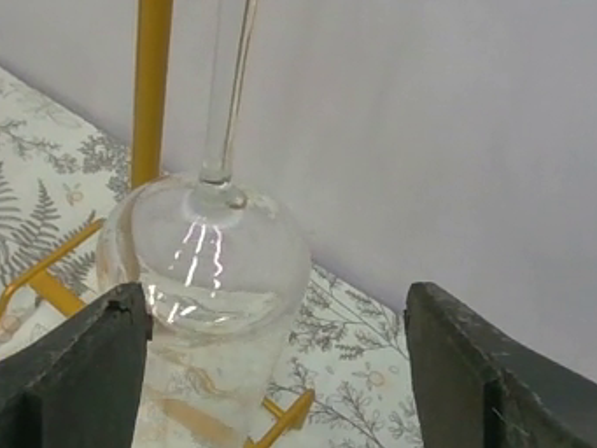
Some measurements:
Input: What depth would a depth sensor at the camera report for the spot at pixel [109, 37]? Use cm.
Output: 46.9 cm
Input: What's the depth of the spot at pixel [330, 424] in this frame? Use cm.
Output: 42.2 cm
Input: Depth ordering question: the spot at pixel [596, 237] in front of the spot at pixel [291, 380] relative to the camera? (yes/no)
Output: yes
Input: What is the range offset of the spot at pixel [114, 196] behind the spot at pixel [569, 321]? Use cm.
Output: 7.1 cm
